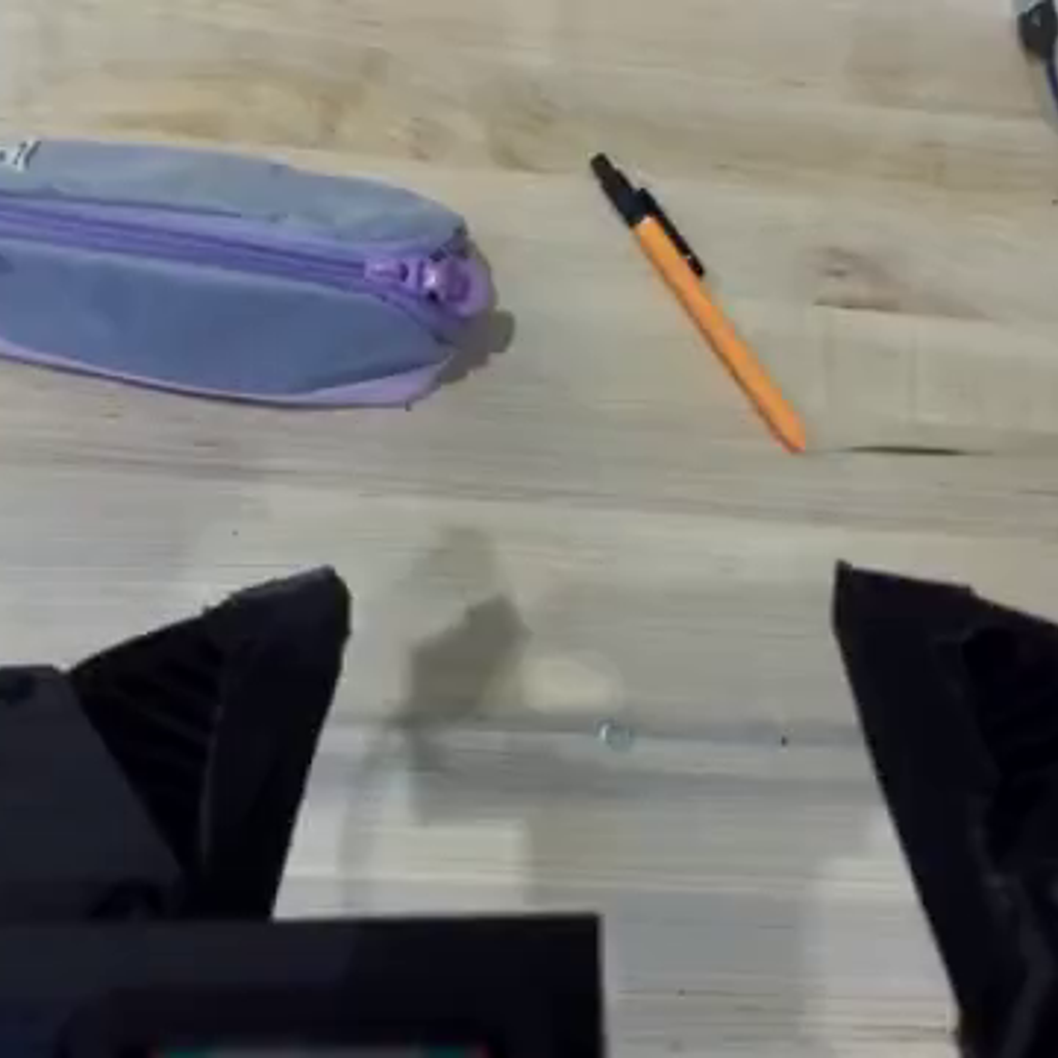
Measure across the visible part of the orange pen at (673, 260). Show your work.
True span: about 14.2 cm
Edges: (600, 157), (803, 441)
Span in the image = sqrt((803 - 600)^2 + (441 - 157)^2) = 349 px
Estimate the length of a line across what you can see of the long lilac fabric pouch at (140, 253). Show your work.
True span: about 8.1 cm
Edges: (125, 378), (154, 148)
Span in the image = sqrt((154 - 125)^2 + (378 - 148)^2) = 232 px
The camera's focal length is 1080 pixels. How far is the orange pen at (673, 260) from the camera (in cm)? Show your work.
Depth = focal length * true span / span in the image = 1080 * 14.2 / 349 = 43.9 cm
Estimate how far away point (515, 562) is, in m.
0.421
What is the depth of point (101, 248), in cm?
33.0
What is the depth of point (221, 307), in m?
0.347
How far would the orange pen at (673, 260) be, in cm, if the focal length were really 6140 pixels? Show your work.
Depth = focal length * true span / span in the image = 6140 * 14.2 / 349 = 249.8 cm
